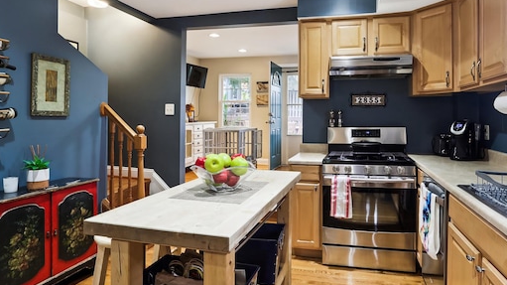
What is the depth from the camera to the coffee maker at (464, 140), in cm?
266.2
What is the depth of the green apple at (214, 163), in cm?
149.1
